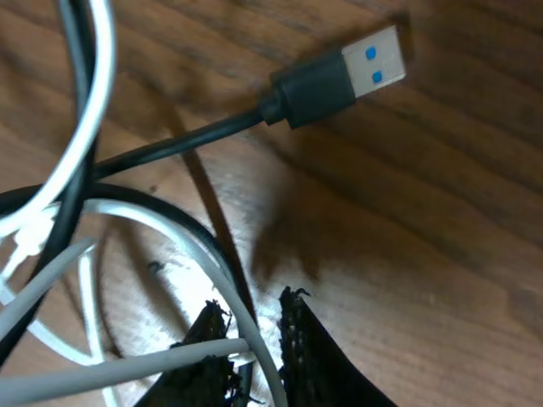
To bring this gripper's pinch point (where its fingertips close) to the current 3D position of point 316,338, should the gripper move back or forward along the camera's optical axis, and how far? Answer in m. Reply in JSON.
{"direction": "back", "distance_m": 0.022}

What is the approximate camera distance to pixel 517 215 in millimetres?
107

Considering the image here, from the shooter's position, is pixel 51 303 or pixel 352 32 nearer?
pixel 352 32

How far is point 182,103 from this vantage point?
0.362 feet

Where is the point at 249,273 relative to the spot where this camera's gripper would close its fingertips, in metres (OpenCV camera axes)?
(0.000, -0.012, 0.023)

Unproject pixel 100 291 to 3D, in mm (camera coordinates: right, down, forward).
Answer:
(-60, 31, 124)

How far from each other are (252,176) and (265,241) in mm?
21

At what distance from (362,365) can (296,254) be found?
0.042 m

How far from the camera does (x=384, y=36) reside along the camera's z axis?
3.89 inches

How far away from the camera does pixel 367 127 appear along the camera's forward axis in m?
0.107

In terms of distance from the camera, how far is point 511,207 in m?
0.107

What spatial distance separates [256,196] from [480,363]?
0.278ft

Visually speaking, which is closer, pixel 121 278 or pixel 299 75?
pixel 299 75

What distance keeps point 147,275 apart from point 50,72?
0.241 ft

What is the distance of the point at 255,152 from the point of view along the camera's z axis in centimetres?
11.1

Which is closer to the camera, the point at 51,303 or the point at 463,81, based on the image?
the point at 463,81

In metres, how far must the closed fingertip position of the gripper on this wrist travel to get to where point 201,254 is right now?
0.027

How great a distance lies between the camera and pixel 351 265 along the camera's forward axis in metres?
0.114

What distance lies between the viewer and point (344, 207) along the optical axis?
11.1 cm

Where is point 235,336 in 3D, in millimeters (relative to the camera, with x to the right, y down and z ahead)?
(-12, 43, 119)

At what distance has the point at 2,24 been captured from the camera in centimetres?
11.1

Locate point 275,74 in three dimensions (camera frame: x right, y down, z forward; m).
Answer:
(0.001, -0.038, 0.106)

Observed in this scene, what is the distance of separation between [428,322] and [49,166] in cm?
13.2

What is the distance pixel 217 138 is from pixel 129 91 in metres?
0.033

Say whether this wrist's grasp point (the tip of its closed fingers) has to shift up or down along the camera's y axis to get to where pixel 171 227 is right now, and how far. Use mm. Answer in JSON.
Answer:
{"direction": "up", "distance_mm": 27}
